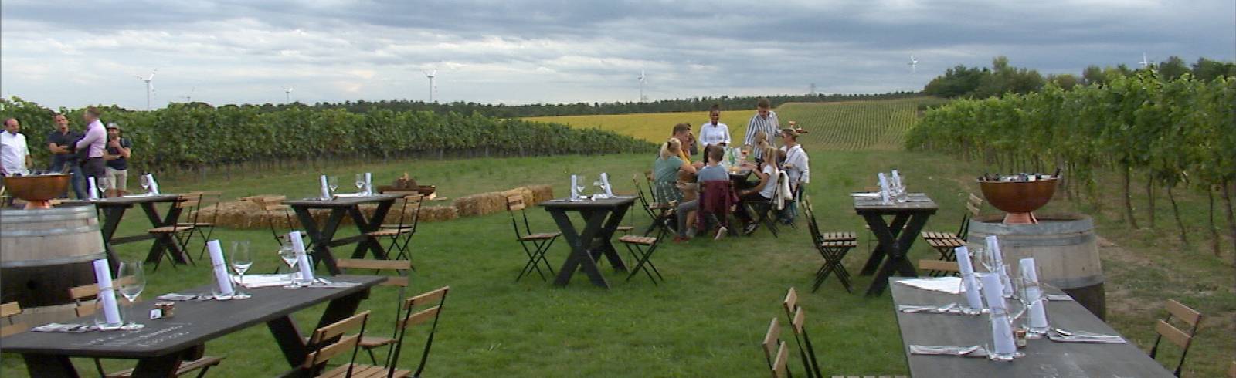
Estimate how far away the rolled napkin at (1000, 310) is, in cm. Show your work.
Endpoints: (993, 273), (1005, 358)
Actual span ≈ 24.7 cm
Apparent span = √((1005 - 993)² + (358 - 273)²) = 86 px
Focal length ≈ 1040 px
Depth = focal length · actual span / apparent span = 1040 · 24.7 / 86 = 298.7 cm
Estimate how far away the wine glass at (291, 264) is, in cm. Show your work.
Endpoints: (282, 245), (297, 278)
Actual span ≈ 15.8 cm
Apparent span = √((297 - 282)² + (278 - 245)²) = 36 px
Depth = focal length · actual span / apparent span = 1040 · 15.8 / 36 = 456.4 cm
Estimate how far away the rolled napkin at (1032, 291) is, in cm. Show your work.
Endpoints: (1024, 258), (1040, 334)
Actual span ≈ 24.9 cm
Apparent span = √((1040 - 1024)² + (334 - 258)²) = 78 px
Depth = focal length · actual span / apparent span = 1040 · 24.9 / 78 = 332.0 cm
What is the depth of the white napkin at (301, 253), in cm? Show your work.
Endpoints: (295, 230), (307, 281)
Actual span ≈ 22.7 cm
Apparent span = √((307 - 295)² + (281 - 230)²) = 52 px
Depth = focal length · actual span / apparent span = 1040 · 22.7 / 52 = 454.0 cm
